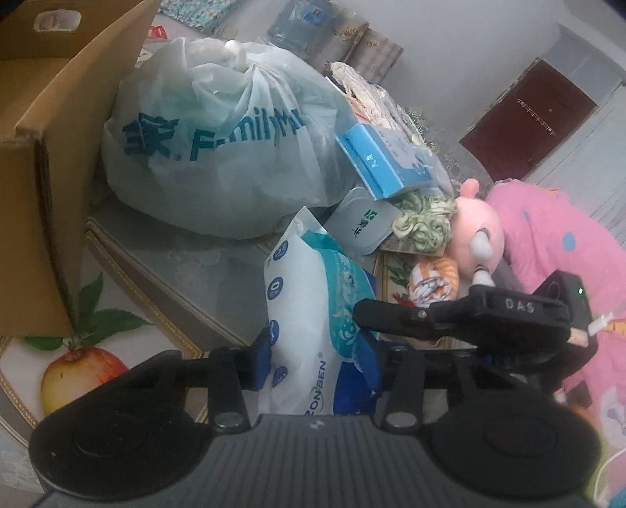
- depth of the fruit-printed counter seen at x=164, y=269 (cm): 16
- pixel x=322, y=386 depth from viewpoint (cm): 12
- less depth (pixel x=534, y=262 vs pixel x=483, y=116): pixel x=534, y=262
- camera depth of pixel x=203, y=76 (cm): 15
- the fruit-printed counter seen at x=164, y=269 to pixel x=534, y=262 straight line (cm): 75
- pixel x=222, y=131 vs pixel x=337, y=364 farther: pixel x=222, y=131
- pixel x=103, y=176 z distance from camera (cm): 16
